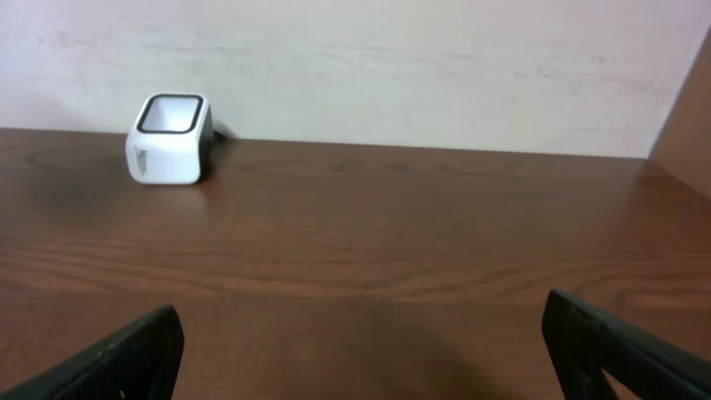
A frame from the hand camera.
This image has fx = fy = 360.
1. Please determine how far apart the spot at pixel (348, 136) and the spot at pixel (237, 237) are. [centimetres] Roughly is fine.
29 centimetres
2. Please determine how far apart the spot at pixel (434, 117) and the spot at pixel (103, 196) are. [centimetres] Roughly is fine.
48 centimetres
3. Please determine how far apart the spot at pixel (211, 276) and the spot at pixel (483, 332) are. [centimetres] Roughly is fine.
25 centimetres
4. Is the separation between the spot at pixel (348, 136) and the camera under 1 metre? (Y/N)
Y
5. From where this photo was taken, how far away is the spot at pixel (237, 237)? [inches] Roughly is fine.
15 inches
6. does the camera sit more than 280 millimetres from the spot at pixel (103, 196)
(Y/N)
Y
